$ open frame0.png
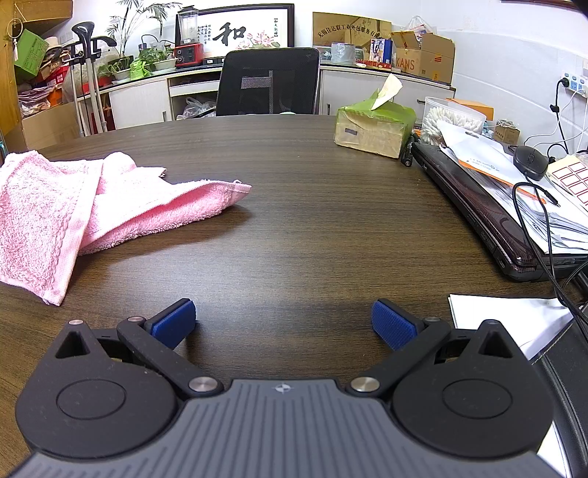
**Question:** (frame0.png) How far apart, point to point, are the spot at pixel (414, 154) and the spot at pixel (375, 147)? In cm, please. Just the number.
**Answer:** 5

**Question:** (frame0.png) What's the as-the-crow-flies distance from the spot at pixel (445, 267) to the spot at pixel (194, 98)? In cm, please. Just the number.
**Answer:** 162

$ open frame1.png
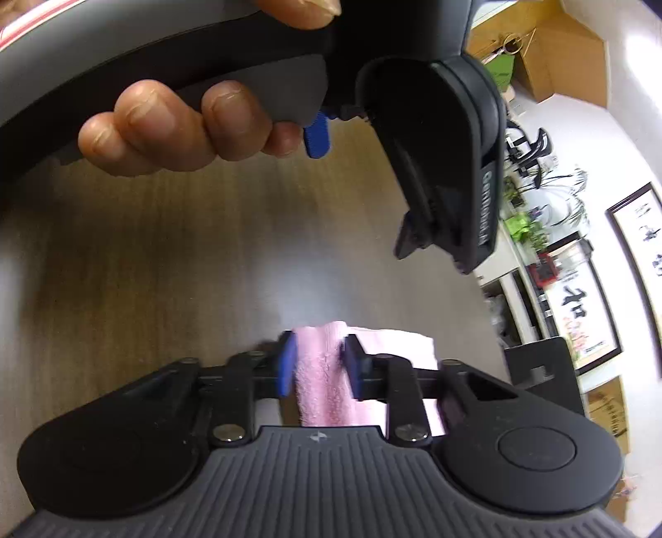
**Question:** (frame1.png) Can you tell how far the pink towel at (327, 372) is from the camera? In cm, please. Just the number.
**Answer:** 15

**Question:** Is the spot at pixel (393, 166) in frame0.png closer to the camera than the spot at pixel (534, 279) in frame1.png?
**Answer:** Yes

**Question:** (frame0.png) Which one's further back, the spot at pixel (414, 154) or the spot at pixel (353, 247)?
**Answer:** spot at pixel (414, 154)

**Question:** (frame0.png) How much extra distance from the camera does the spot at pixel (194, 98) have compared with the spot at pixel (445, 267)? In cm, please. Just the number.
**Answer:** 122

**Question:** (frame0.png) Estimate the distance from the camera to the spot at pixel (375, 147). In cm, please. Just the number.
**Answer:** 34

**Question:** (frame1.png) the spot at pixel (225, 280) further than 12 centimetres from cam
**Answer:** Yes

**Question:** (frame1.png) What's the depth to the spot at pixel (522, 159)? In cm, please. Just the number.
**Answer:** 116

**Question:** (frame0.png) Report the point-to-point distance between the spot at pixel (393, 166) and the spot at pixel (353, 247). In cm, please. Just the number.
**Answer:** 17

